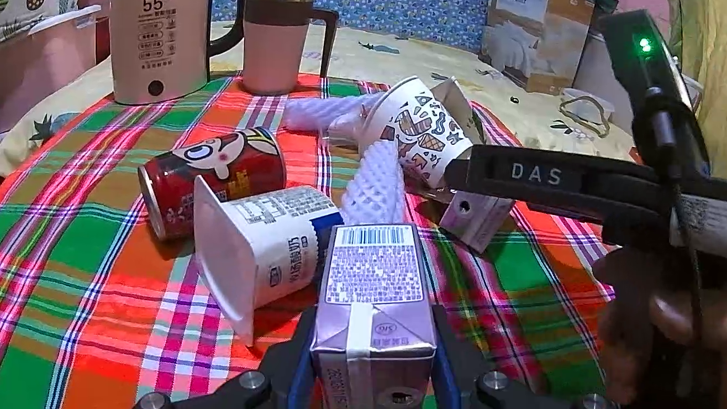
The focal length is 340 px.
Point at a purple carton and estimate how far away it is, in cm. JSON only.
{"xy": [374, 344], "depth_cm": 9.1}
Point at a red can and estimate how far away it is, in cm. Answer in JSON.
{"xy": [242, 162], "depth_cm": 18.3}
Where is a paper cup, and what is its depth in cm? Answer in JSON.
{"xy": [408, 117], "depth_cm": 25.0}
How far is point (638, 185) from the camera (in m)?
0.087
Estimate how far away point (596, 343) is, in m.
0.175
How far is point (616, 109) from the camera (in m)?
1.071
